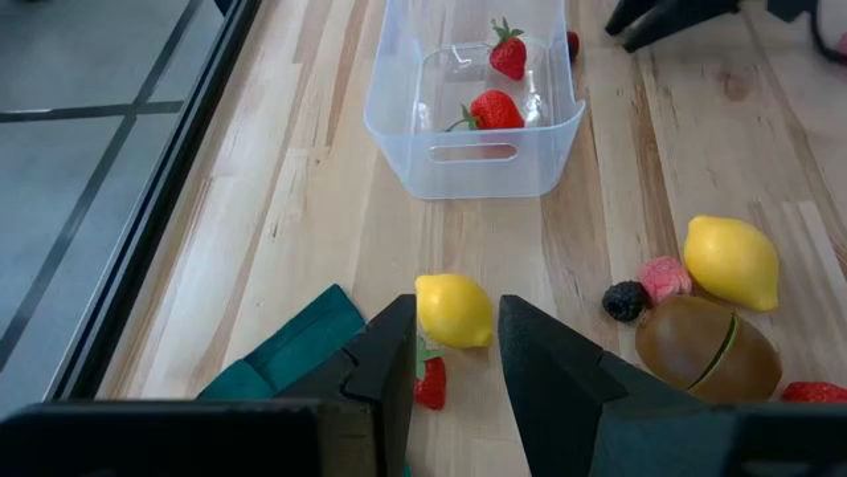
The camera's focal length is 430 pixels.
Ignoring sideways offset, the yellow lemon at <454, 309> is ahead of the fingertips along the gripper's axis by 5.3 inches.
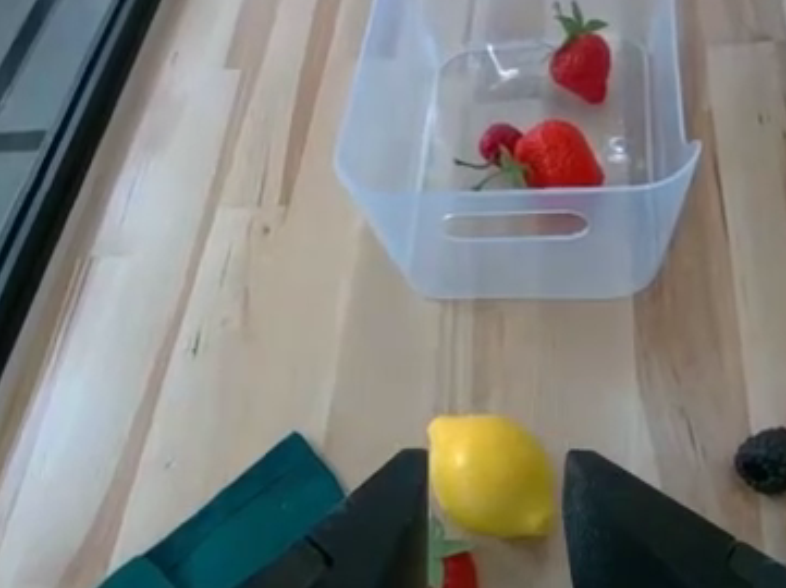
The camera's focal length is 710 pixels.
Ignoring sideways offset, the yellow lemon at <490, 473> is ahead of the fingertips along the gripper's axis by 5.3 inches.
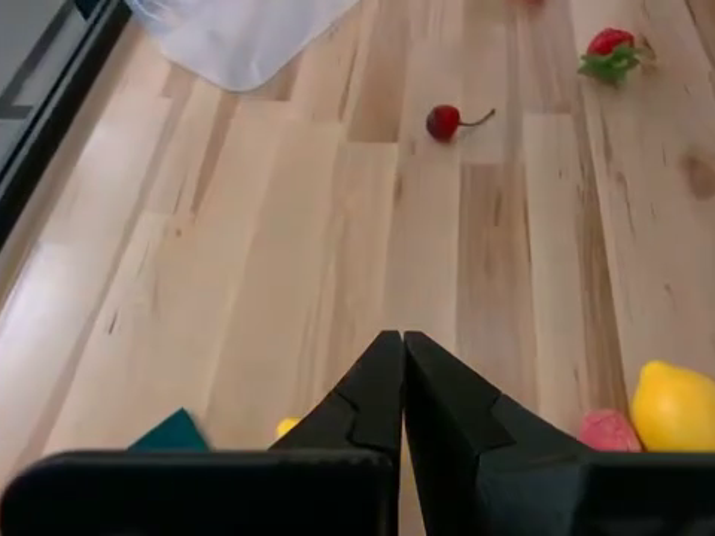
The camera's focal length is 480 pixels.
Ignoring sideways offset, the cherry at <447, 121> is ahead of the fingertips along the gripper's axis by 9.9 inches.
